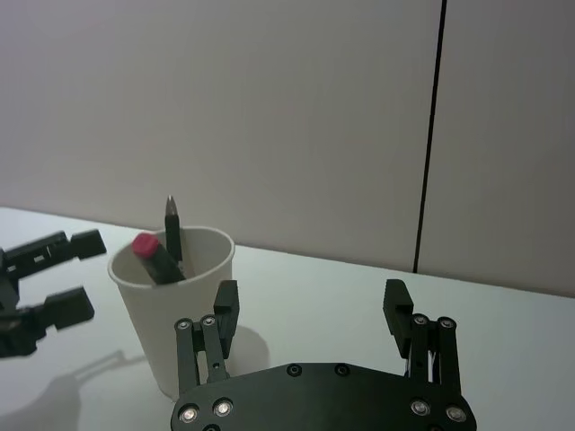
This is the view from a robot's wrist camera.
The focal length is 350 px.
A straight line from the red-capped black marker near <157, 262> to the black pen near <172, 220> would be 8.7 centimetres long.
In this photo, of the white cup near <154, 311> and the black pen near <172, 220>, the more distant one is the black pen.
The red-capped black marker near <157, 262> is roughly 1.6 centimetres across.
